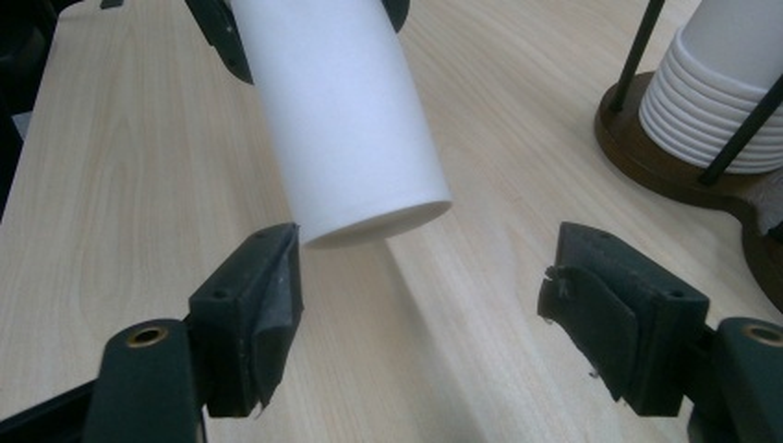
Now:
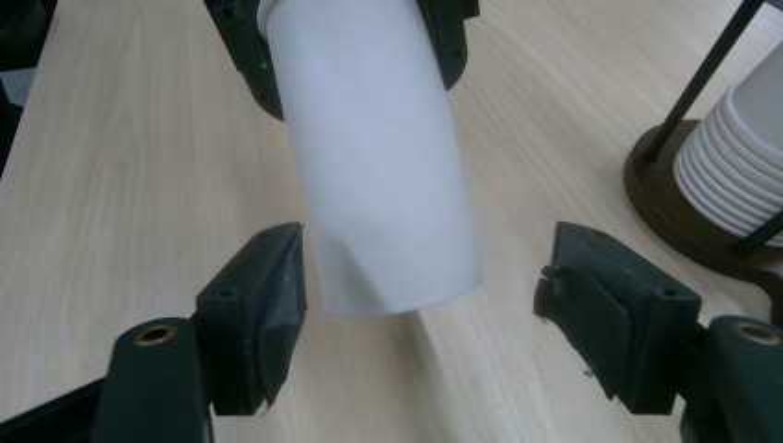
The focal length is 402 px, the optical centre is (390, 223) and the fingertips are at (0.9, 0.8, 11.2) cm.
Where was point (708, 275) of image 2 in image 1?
[681, 209]
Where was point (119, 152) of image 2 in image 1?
[118, 154]
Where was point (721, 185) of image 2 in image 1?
[681, 121]
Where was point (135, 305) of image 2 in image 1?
[140, 283]
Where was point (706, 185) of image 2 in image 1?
[668, 123]
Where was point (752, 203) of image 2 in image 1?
[711, 133]
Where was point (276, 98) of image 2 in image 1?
[243, 62]
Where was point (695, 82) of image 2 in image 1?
[643, 28]
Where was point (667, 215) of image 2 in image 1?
[637, 157]
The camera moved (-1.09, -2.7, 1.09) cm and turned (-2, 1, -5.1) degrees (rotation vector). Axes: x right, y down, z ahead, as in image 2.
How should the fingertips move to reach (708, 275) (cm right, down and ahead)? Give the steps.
In image 1: (681, 209)
Lens distortion: small
Without the rotation = (681, 209) rotated by (2, -1, 5.1) degrees = (671, 221)
Parallax in y = 221 - 275 = -54 px
Pixels from centre = 221 - 223 = -2 px
Depth = (focal length * move down - pixels from centre * move ahead) / parallax = (402 * (-2.7) - (-2) * 1.09) / (-54) = (-1085.4 - (-2.18)) / (-54) = -1083.22 / (-54) = 20.1 cm
Right of the camera ~ 16.1 cm
Down from the camera ~ 2.7 cm
Offset = (right, down, depth) - fingertips = (16.1, 2.7, 20.1) - (0.9, 0.8, 11.2) = (15.2, 1.9, 8.9) cm
Would the fingertips close on that exact spot? no
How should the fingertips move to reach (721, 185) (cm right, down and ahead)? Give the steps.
In image 1: (681, 121)
Lens distortion: small
Without the rotation = (681, 121) rotated by (2, -1, 5.1) degrees = (681, 133)
Parallax in y = 133 - 185 = -52 px
Pixels from centre = 133 - 223 = -90 px
Depth = (focal length * move down - pixels from centre * move ahead) / parallax = (402 * (-2.7) - (-90) * 1.09) / (-52) = (-1085.4 - (-98.1)) / (-52) = -987.3 / (-52) = 19.0 cm
Right of the camera ~ 15.8 cm
Down from the camera ~ -1.8 cm
Offset = (right, down, depth) - fingertips = (15.8, -1.8, 19.0) - (0.9, 0.8, 11.2) = (14.9, -2.6, 7.8) cm
Would the fingertips close on that exact spot? no
